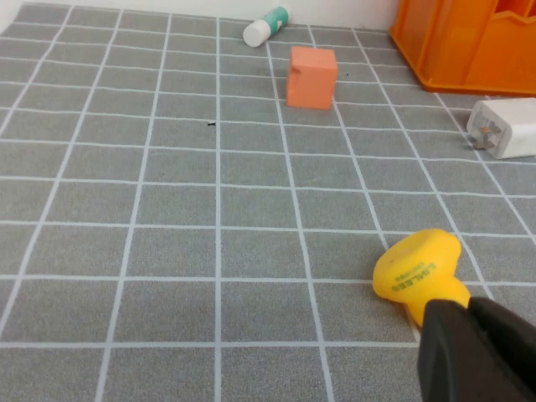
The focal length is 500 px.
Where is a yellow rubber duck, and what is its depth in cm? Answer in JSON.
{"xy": [414, 274], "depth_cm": 23.3}
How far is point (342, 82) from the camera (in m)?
0.464
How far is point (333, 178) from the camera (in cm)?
34.5
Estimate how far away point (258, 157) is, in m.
0.356
